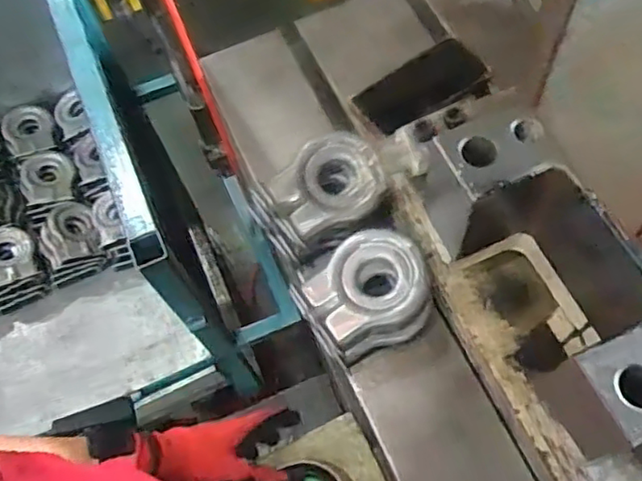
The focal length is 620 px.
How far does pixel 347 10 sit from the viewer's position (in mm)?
802

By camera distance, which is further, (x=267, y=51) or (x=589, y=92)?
(x=267, y=51)

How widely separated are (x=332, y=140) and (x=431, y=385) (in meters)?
0.260

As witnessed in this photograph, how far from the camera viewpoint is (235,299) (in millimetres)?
1691

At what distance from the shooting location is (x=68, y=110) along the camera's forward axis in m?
1.182

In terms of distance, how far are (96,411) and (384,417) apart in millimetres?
263

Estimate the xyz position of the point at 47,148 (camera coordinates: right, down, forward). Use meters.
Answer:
(-0.496, -0.167, 1.129)

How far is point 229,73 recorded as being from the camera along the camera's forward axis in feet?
2.480

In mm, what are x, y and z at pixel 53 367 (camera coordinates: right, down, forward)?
(-446, 212, 1039)

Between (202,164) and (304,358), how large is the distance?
744 mm

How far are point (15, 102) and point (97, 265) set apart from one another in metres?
0.339

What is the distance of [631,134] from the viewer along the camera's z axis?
0.255 metres

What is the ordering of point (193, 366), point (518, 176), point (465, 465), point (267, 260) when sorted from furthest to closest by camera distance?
1. point (267, 260)
2. point (193, 366)
3. point (465, 465)
4. point (518, 176)

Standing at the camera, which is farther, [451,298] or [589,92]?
[451,298]

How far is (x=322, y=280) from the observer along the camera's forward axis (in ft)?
1.975

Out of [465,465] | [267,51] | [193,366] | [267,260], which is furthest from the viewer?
[267,260]

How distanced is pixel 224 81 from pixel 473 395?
1.517 ft

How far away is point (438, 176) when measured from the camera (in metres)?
0.594

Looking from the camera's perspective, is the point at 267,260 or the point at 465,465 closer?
the point at 465,465

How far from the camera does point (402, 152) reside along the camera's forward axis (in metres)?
0.531

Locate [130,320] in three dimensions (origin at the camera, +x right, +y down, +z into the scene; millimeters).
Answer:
(-327, 138, 1070)

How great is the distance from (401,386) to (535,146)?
0.273 meters

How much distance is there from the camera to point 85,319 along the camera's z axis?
1071 millimetres
